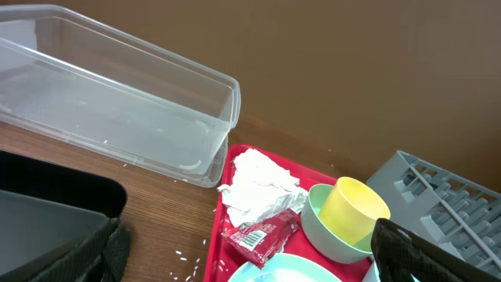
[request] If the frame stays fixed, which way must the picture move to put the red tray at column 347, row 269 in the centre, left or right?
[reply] Left.
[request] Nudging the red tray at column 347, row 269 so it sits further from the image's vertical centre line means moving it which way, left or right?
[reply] Right.
